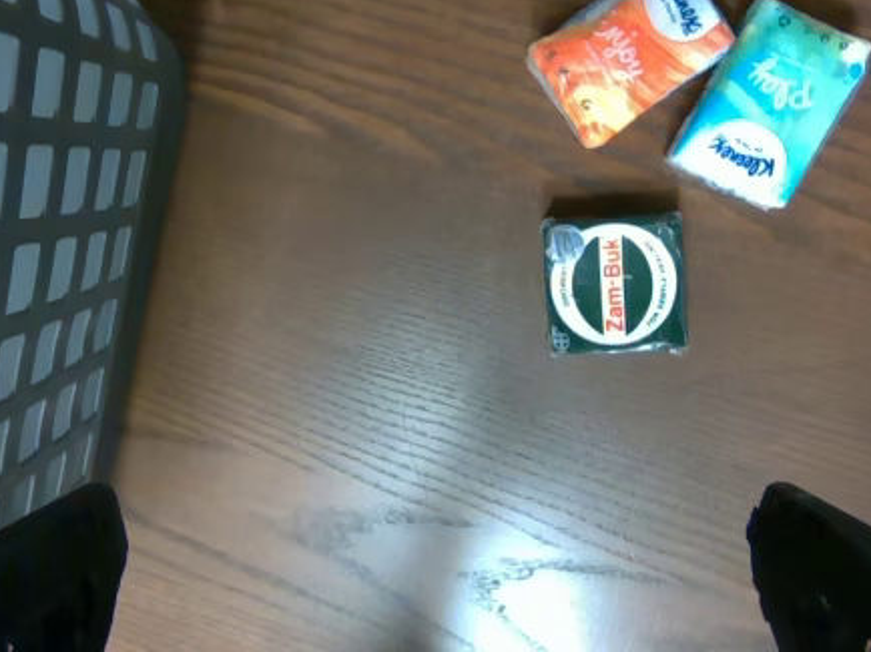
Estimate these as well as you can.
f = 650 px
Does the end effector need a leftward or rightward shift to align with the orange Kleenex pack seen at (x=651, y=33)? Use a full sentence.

Measured against the claw, the orange Kleenex pack seen at (x=651, y=33) lies right.

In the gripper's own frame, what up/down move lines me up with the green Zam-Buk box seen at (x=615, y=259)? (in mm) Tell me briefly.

Move 44 mm down.

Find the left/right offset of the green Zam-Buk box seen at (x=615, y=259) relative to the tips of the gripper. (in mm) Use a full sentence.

The side offset from the fingertips to the green Zam-Buk box seen at (x=615, y=259) works out to 83 mm right.

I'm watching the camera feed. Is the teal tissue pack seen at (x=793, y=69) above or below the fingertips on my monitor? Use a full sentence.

The teal tissue pack seen at (x=793, y=69) appears above the fingertips in the camera image.

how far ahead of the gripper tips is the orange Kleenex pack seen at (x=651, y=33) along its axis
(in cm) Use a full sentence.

The fingertips would draw level with the orange Kleenex pack seen at (x=651, y=33) after a forward move of 21.7 cm.

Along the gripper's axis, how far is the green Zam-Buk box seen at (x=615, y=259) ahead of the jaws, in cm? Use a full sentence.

The fingertips would draw level with the green Zam-Buk box seen at (x=615, y=259) after a forward move of 19.9 cm.

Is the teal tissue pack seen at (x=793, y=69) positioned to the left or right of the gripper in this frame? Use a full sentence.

The teal tissue pack seen at (x=793, y=69) lies to the gripper's right.

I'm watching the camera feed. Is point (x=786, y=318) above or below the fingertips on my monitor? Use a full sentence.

In the photo, point (x=786, y=318) is above the fingertips.

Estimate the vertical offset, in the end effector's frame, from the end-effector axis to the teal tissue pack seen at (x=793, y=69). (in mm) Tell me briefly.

Shift 38 mm up.

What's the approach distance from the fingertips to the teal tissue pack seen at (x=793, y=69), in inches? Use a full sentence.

To be level with the teal tissue pack seen at (x=793, y=69), the gripper must still advance 8.1 in.

